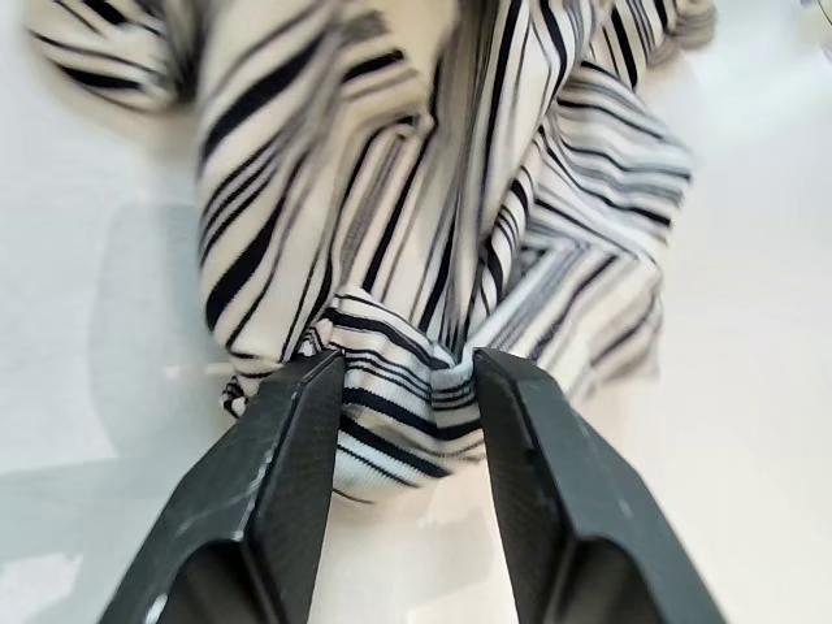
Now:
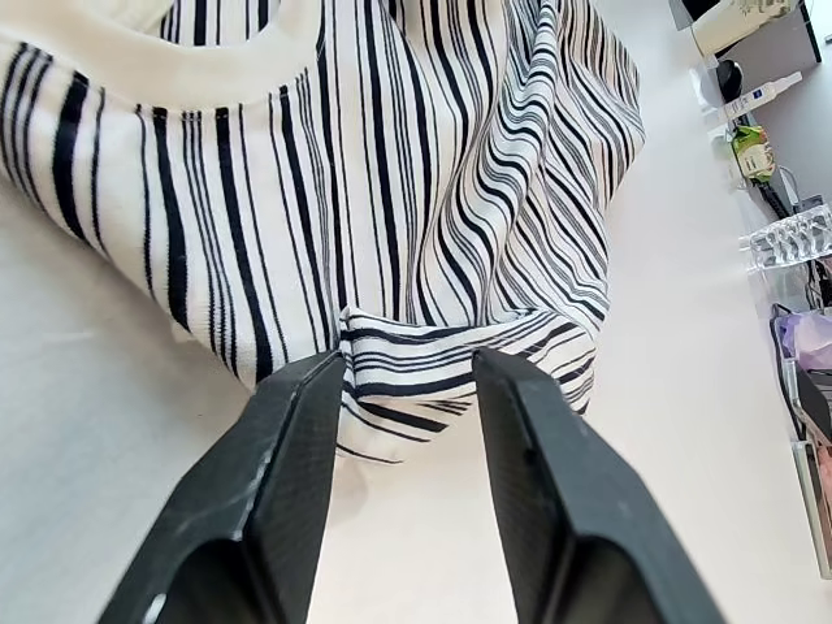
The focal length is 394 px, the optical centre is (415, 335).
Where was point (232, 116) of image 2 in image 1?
moved
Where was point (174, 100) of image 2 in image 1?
moved
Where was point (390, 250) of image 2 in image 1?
moved
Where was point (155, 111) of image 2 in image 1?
moved
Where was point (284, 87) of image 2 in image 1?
moved
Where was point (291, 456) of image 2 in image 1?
on the gripper
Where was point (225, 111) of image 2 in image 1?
moved
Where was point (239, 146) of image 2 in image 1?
moved
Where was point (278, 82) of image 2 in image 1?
moved
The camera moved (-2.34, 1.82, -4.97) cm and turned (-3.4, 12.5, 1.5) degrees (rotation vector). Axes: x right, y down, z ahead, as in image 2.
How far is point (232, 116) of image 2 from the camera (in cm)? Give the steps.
Same point in image 1: it moved, so can't triangulate
Depth by eye ≈ 10.9 cm
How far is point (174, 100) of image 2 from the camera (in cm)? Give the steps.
Same point in image 1: it moved, so can't triangulate
Depth by eye ≈ 9.9 cm
